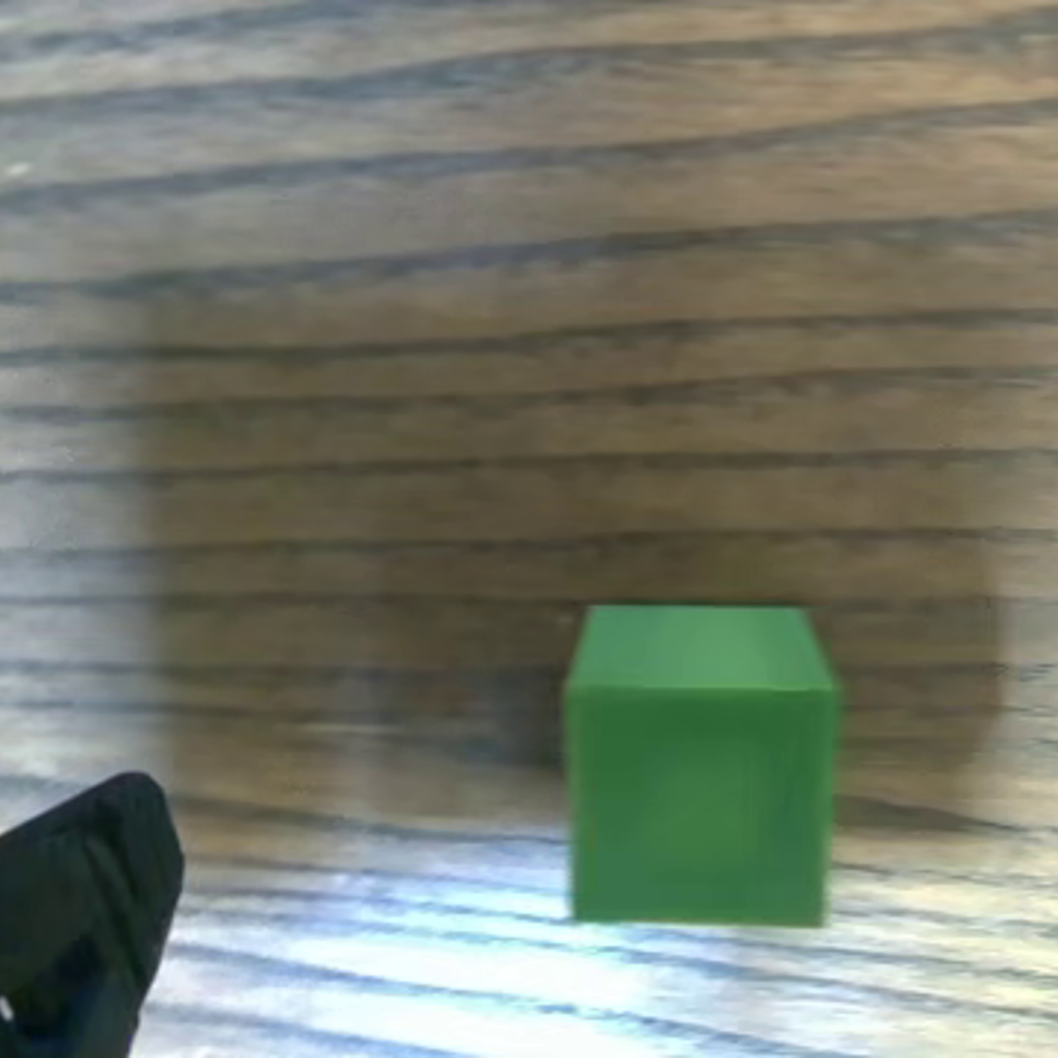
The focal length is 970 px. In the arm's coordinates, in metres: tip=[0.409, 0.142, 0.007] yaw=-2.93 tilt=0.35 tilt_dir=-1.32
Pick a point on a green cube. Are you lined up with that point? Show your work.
Green cube: pixel (700, 759)
Going straight down, the gripper lands at: (641, 834)
Offset right in the picture ≈ 0.006 m
Offset up in the picture ≈ 0.009 m
Picture right, in the arm's axes = (cos(yaw), sin(yaw)) = (cos(-2.93), sin(-2.93)) = (-0.978, -0.210)
Picture up, in the arm's axes = (-sin(yaw), cos(yaw)) = (0.210, -0.978)
Move = offset right · picture right + offset up · picture up = 0.006 · (-0.978, -0.210) + 0.009 · (0.210, -0.978) = (-0.004, -0.010) m
New position = tip + move = (0.409, 0.142) + (-0.004, -0.010) = (0.405, 0.132) m
Distance to move = √((-0.004)² + (-0.010)²) = 0.011 m
Lined up (within 0.02 m)? 0.011 < 0.02, so yes
